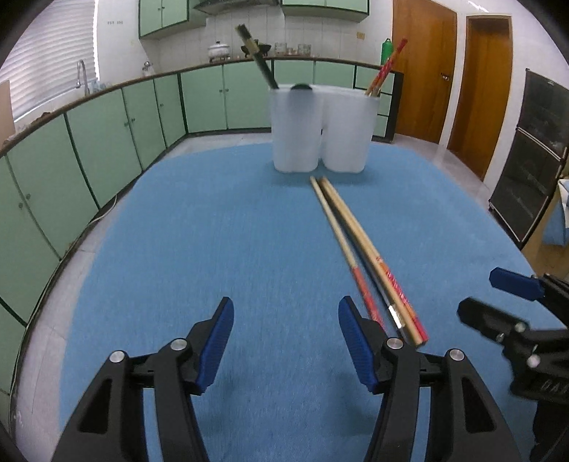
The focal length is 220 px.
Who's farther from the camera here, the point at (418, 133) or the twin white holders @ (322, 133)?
The point at (418, 133).
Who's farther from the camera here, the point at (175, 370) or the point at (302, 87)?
The point at (302, 87).
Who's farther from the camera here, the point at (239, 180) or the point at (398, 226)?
The point at (239, 180).
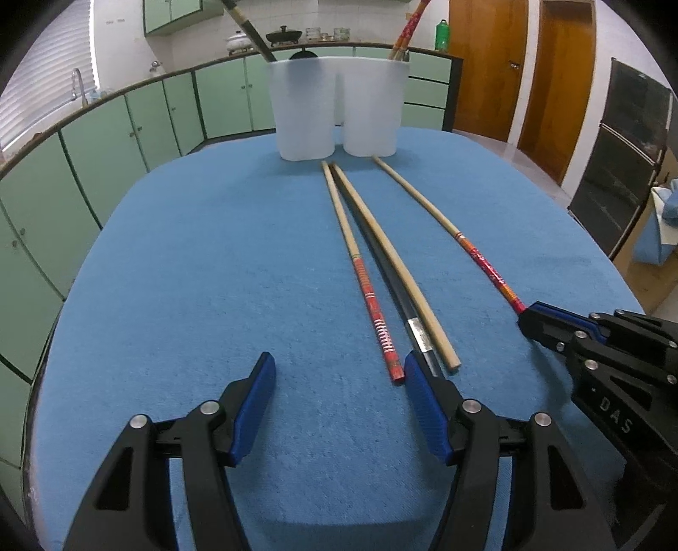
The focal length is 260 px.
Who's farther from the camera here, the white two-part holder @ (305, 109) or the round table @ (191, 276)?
The white two-part holder.
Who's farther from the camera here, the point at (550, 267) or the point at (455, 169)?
The point at (455, 169).
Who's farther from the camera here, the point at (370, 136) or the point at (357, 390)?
The point at (370, 136).
